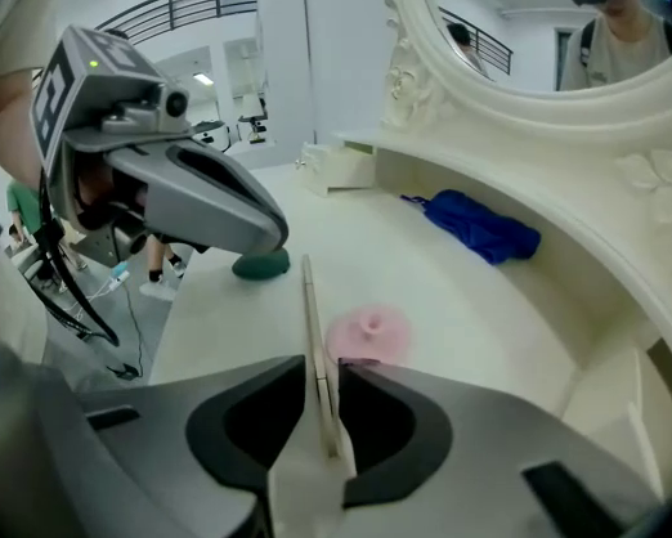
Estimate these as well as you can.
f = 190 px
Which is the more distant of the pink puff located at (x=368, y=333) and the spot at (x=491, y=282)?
The spot at (x=491, y=282).
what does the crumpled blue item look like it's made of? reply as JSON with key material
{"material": "fabric"}
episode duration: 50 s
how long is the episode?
50 s
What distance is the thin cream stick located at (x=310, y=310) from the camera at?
0.14 m.
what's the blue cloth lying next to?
The small open drawer
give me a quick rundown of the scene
A gripper is working over a cream vanity table with an ornate mirror, and a second gripper reaches in from the left. A few small items are on the tabletop, including a pink round item, a dark green piece and a blue cloth. People are visible in the background and in the mirror.
